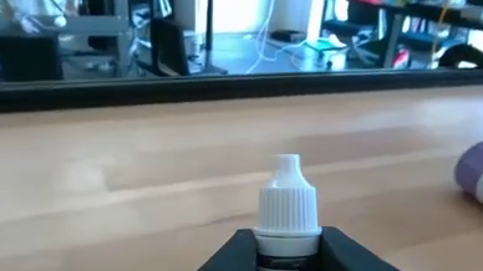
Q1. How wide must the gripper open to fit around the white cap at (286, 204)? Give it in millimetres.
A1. 13 millimetres

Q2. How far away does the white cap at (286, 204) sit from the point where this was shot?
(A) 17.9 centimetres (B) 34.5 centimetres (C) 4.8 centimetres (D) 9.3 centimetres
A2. (D) 9.3 centimetres

